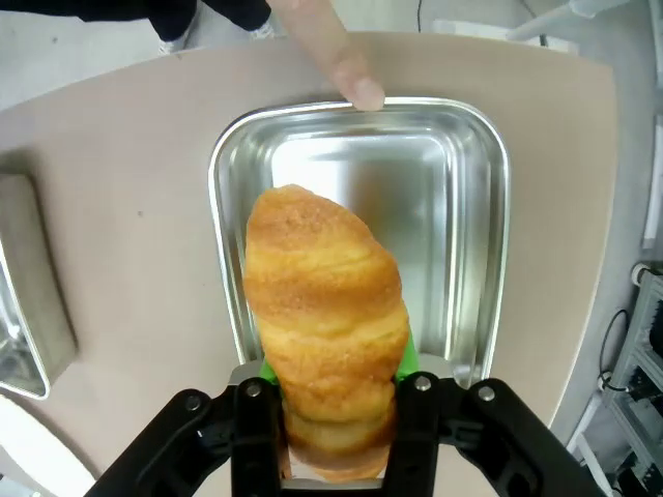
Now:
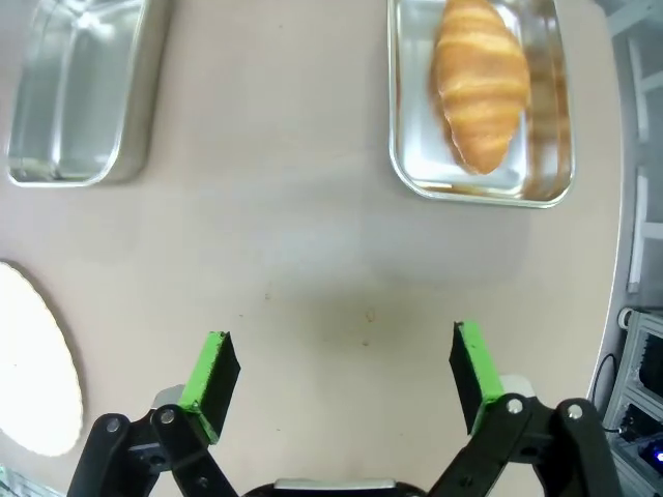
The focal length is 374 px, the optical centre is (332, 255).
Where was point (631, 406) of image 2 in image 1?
[638, 367]
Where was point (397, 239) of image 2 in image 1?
hidden
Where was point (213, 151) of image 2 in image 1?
[125, 344]
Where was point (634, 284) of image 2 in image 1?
[649, 240]
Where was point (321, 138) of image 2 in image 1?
[211, 339]
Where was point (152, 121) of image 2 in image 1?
[68, 312]
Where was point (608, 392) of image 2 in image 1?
[618, 349]
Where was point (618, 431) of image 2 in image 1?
[626, 389]
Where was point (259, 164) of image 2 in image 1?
[166, 357]
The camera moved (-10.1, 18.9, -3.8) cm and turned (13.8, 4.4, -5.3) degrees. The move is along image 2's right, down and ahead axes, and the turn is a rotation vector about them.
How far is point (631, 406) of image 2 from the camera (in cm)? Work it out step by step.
Same point in image 1: (638, 367)
Lens distortion: too large to triangulate
Estimated depth: about 99.0 cm
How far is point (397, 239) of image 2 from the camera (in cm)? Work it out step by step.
Same point in image 1: hidden, so can't triangulate
Estimated depth: about 26.4 cm
